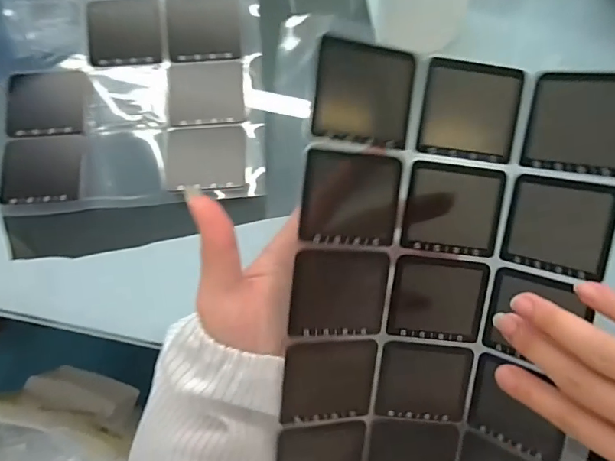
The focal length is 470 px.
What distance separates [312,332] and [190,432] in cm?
9.4

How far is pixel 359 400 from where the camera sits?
0.901ft

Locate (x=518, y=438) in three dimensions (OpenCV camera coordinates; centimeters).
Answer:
(12.2, 12.0, 25.2)

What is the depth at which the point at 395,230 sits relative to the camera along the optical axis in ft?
0.849

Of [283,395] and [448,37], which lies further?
[448,37]

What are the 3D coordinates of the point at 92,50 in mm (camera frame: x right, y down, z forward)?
(-158, -135, 382)

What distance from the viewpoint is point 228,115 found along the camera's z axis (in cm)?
36.3

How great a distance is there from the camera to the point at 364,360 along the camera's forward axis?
27.1 centimetres

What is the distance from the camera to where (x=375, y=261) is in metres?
0.260

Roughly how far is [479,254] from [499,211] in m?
0.027

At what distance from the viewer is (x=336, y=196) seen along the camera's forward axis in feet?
0.815

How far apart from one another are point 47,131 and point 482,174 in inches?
12.22

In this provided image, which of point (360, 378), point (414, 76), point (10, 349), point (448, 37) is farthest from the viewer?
point (10, 349)

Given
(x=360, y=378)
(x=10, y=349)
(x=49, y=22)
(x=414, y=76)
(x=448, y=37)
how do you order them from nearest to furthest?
(x=414, y=76)
(x=360, y=378)
(x=448, y=37)
(x=49, y=22)
(x=10, y=349)

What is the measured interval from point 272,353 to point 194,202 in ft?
0.294

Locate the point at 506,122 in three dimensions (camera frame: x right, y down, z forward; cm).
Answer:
(11.0, -5.9, 24.8)

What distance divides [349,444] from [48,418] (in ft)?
1.326

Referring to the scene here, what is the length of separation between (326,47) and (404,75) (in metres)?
0.043

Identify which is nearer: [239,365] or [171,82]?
[239,365]

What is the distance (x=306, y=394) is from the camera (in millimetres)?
265

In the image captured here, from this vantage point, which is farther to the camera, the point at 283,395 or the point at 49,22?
the point at 49,22

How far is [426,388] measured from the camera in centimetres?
27.6

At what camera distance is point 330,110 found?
9.38 inches
